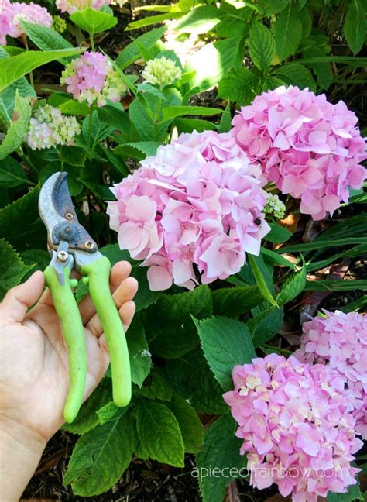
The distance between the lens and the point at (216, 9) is 1002 mm.
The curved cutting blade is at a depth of 724 mm.
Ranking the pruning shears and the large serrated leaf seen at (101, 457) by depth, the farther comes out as the large serrated leaf.
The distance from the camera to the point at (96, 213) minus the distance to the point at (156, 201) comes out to 244 mm.
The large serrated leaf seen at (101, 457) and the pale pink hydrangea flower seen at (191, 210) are 326 mm apart.
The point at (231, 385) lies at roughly 798 mm from the camera.
